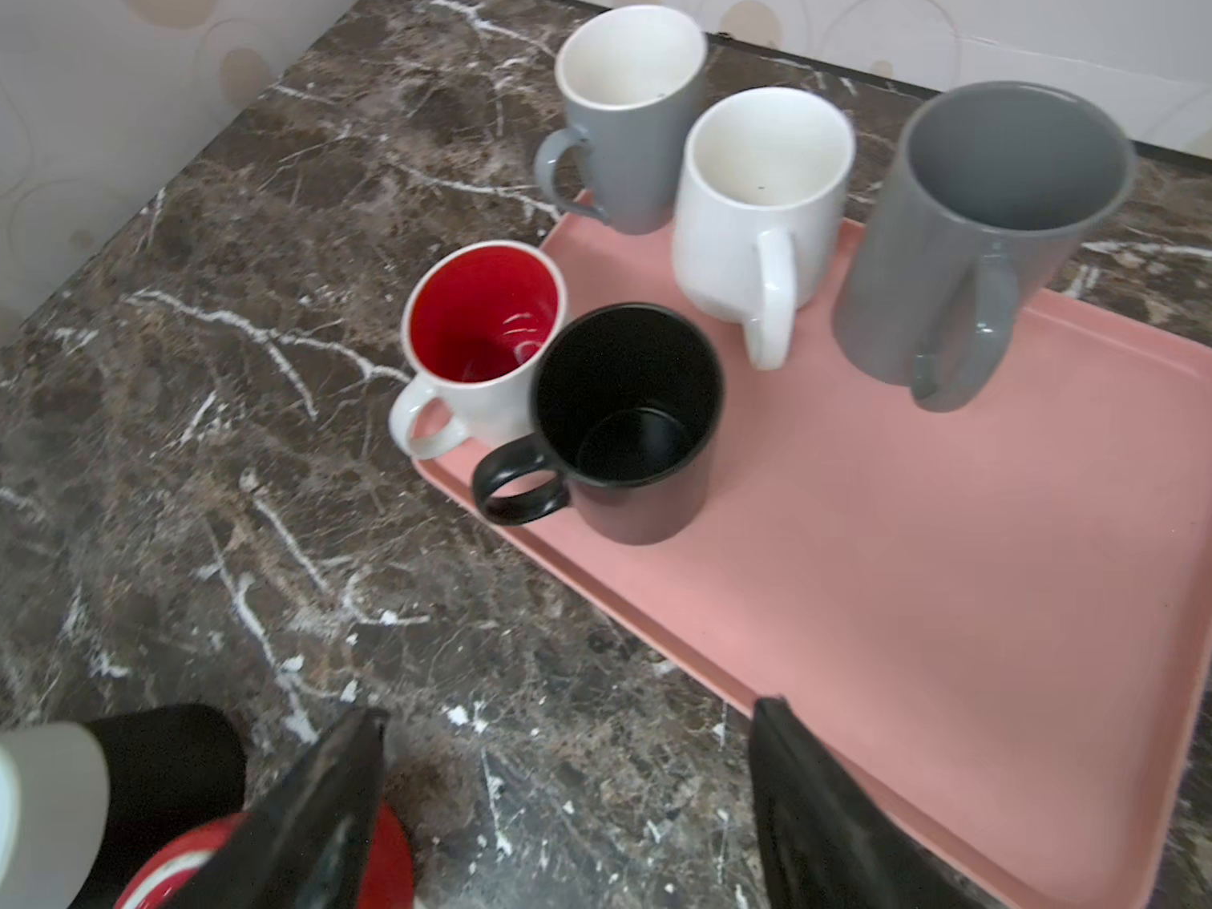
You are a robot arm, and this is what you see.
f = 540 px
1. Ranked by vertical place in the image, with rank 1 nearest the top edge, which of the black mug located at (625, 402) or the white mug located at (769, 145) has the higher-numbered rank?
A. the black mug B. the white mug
A
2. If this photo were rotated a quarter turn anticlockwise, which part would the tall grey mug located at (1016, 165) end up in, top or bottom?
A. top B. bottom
A
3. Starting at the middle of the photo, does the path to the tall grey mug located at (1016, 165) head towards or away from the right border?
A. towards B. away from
A
